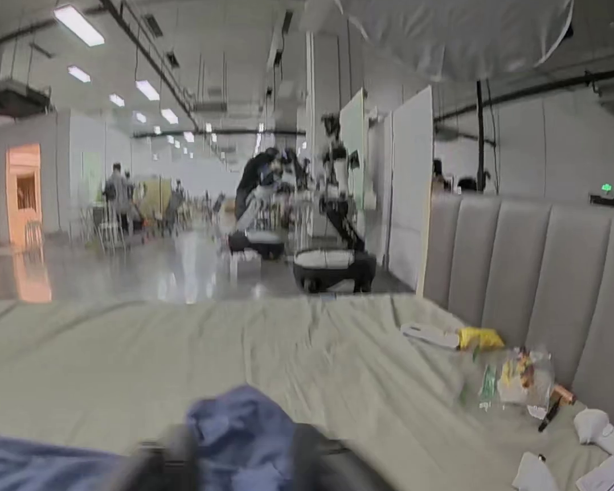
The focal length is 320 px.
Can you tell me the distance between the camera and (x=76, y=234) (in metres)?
5.580

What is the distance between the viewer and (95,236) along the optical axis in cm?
562.5

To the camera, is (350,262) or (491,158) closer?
(350,262)

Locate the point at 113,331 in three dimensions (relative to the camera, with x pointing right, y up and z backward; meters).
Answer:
(-0.459, -0.197, -0.653)

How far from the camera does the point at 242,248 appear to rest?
3888mm

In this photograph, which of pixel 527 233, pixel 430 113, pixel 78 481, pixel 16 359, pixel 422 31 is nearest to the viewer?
pixel 78 481

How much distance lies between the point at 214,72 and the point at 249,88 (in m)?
0.957

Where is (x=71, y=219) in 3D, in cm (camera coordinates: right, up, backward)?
(-490.4, 71.4, -559.6)

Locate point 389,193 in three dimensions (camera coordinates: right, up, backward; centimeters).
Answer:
(91.9, 57.6, -351.8)

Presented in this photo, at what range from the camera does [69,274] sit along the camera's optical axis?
10.604 feet

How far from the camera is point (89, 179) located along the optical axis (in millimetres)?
6146

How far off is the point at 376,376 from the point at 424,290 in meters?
0.575

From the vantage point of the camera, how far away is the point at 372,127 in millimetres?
4123

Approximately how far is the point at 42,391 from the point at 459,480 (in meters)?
0.647

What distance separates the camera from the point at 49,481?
20.7cm

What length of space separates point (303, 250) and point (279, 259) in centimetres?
132.3

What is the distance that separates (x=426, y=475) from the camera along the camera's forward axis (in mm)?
315

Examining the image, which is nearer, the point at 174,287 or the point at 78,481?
the point at 78,481

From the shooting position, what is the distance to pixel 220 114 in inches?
286.85

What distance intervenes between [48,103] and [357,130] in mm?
6666

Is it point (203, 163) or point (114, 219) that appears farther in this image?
point (203, 163)

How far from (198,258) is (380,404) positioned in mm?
4119

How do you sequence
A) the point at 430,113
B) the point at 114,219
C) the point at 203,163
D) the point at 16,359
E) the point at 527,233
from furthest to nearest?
the point at 203,163 → the point at 114,219 → the point at 430,113 → the point at 527,233 → the point at 16,359
